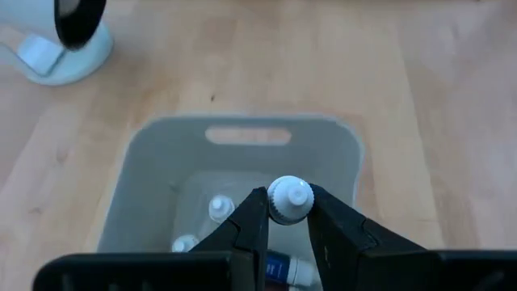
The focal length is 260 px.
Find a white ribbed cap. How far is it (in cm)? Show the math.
Position in the image: (221, 207)
Endpoints: (211, 217), (229, 198)
Size in pixels = sqrt((229 - 211)^2 + (217 - 198)^2) = 26 px
Actual size: about 2.0 cm
Distance from the camera = focal length * actual size / size in pixels = 260 * 2.0 / 26 = 20.0 cm
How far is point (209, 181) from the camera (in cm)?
21.8
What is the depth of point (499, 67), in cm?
26.0
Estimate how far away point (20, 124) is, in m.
0.258
